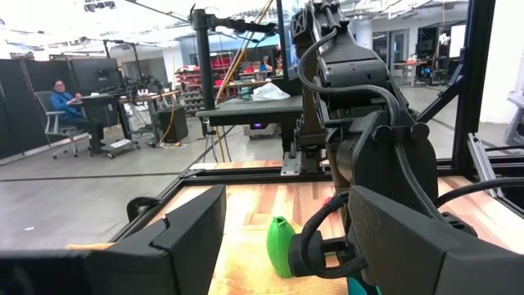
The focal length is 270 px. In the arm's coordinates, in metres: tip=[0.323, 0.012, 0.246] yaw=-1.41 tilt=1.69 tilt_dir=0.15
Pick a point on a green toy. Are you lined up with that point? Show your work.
Green toy: pixel (281, 232)
Going straight down, the gripper lands: below the image
Gap right in the image ≈ -0.001 m
Gap up in the image ≈ 0.243 m
Image right, in the arm's axes = (cos(yaw), sin(yaw)) = (cos(-1.41), sin(-1.41)) = (0.160, -0.987)
Image up, in the arm's axes = (-sin(yaw), cos(yaw)) = (0.987, 0.160)
Move = gap right * image right + gap up * image up = -0.001 * (0.160, -0.987) + 0.243 * (0.987, 0.160) = (0.240, 0.040) m
Target = tip + move = (0.323, 0.012) + (0.240, 0.040) = (0.563, 0.052) m
Distance to move = sqrt(0.240^2 + 0.040^2) = 0.243 m
Lined up (within 0.02 m)? 0.243 >= 0.02, so no
